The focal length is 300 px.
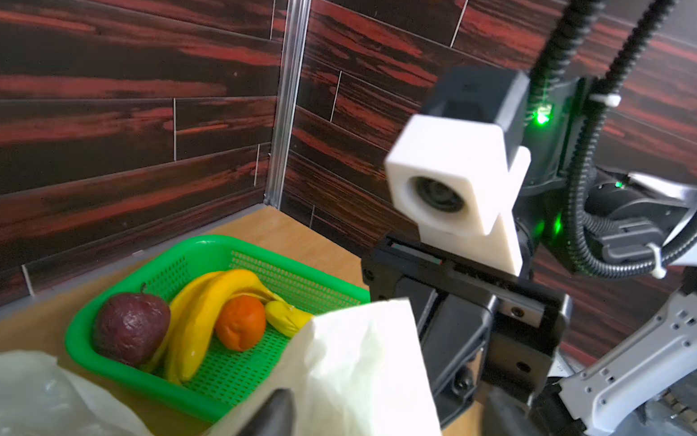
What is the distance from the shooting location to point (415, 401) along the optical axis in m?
0.080

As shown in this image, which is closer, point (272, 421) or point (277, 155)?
point (272, 421)

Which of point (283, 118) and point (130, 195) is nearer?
point (130, 195)

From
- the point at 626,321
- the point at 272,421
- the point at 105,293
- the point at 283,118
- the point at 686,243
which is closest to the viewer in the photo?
the point at 272,421

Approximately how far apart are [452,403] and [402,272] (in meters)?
0.064

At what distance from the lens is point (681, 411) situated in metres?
0.531

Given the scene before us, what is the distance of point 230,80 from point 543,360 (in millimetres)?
694

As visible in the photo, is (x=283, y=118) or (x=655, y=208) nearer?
(x=655, y=208)

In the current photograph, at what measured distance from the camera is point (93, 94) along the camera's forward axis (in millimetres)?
471

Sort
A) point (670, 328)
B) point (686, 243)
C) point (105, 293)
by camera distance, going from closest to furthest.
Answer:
point (686, 243)
point (670, 328)
point (105, 293)

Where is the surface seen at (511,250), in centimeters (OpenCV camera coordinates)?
(6.9, 1.3, 11.9)

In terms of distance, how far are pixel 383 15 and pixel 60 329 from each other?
73.1cm

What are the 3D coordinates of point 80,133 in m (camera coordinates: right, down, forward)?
(-0.370, -0.108, 0.478)

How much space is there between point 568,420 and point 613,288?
0.354 m

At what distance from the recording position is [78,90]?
45.6 cm

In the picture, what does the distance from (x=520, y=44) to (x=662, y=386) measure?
0.523 m

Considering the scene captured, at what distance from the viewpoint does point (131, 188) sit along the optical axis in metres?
0.573

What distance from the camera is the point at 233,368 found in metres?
0.462

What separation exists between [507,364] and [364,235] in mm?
672

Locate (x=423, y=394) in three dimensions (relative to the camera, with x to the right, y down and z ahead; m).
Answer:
(0.021, 0.046, 0.081)

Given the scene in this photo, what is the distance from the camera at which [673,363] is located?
277mm

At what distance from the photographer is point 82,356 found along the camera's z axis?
13.73 inches

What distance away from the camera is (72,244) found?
0.534 m
